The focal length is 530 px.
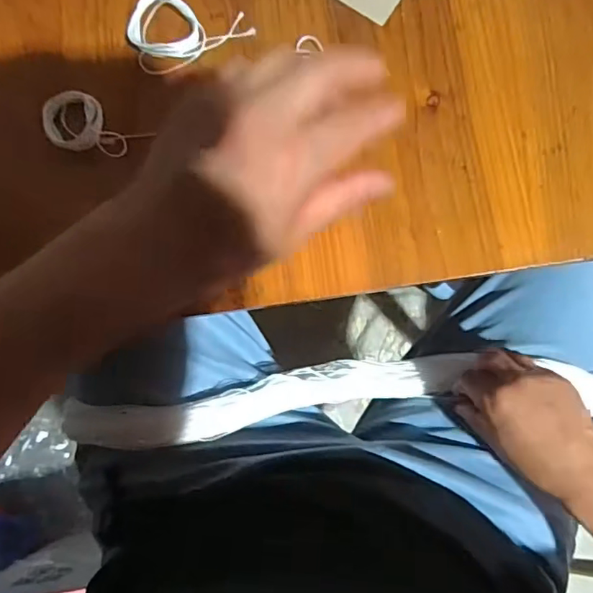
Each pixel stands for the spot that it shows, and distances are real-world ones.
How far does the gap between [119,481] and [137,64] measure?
0.303m

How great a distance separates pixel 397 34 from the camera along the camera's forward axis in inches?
12.74

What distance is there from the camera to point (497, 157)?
1.033 feet

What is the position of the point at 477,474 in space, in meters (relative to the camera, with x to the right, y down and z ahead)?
(0.152, 0.149, 0.440)

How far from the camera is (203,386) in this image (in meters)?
0.430

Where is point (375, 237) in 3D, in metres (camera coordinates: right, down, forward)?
(0.048, -0.036, 0.319)

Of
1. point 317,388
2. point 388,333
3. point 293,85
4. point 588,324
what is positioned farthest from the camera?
point 388,333

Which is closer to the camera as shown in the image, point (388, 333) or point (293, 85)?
point (293, 85)

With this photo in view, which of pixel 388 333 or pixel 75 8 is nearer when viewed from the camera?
pixel 75 8

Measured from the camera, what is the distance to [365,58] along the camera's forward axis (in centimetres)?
23.0

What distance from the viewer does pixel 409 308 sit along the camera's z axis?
3.381 ft

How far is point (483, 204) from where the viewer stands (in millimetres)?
314

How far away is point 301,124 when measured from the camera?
0.694ft

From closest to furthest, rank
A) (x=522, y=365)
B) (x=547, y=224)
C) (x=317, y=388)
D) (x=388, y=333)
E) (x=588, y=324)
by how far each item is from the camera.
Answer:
(x=547, y=224), (x=522, y=365), (x=317, y=388), (x=588, y=324), (x=388, y=333)

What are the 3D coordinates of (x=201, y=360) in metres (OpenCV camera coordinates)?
(-0.075, 0.051, 0.419)

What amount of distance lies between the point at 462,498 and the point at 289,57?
363 mm

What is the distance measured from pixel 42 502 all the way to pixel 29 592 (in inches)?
10.40

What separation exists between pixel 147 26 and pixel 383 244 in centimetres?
20.0

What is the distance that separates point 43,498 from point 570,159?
1129 mm

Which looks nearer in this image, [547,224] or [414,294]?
[547,224]

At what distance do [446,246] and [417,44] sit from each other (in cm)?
12.8

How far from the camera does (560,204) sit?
0.310m

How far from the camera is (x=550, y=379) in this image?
0.401 m
